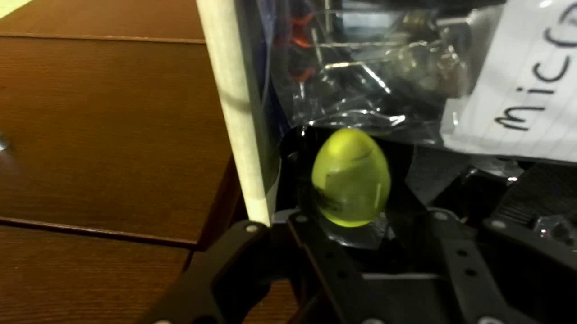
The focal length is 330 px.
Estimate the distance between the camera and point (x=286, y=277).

12.4 centimeters

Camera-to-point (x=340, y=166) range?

13.9 centimeters

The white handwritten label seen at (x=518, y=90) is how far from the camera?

11.8 centimeters

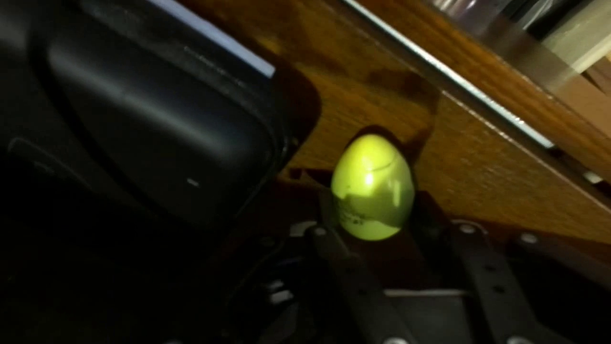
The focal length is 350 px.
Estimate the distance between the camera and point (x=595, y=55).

26.2 centimeters

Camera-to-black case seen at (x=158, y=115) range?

9.6 centimeters

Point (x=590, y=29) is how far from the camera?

26.6 centimeters

